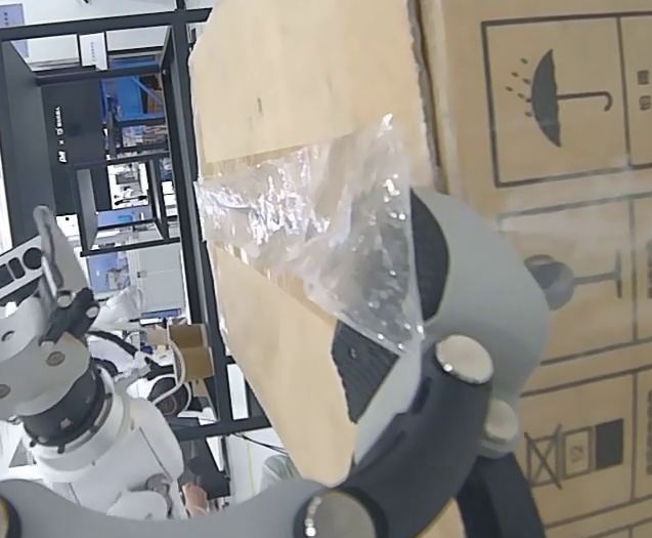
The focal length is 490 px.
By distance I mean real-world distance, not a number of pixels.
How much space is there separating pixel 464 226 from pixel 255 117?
140mm

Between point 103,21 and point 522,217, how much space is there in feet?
2.623

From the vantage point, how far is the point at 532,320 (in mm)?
92

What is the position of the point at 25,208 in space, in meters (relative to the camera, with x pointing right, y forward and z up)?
(-0.493, 0.737, 0.078)

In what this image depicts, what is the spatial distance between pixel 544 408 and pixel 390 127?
0.064 m

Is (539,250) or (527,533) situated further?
(539,250)

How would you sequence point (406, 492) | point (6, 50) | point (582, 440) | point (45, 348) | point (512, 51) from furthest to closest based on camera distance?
point (6, 50), point (45, 348), point (582, 440), point (512, 51), point (406, 492)

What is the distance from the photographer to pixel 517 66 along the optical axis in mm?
102

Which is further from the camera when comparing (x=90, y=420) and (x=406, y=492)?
(x=90, y=420)

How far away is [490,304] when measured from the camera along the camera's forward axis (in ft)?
0.297

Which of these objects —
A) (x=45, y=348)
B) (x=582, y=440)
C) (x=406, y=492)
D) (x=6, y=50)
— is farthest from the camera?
(x=6, y=50)

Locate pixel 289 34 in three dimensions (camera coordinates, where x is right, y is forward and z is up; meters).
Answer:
(-0.010, 0.159, 0.076)

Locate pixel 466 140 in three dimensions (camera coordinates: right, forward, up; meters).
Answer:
(0.027, 0.102, 0.024)

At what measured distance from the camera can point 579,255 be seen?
0.380ft

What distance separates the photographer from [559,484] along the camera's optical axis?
126 mm

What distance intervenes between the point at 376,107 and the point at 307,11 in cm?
4.9

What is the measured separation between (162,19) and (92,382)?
63.4cm

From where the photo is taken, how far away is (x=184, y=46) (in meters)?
0.764

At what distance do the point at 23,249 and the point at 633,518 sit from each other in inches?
14.03

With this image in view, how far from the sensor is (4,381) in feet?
0.884

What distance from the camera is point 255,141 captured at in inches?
8.66

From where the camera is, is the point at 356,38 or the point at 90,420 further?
the point at 90,420

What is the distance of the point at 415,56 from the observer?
0.099 metres
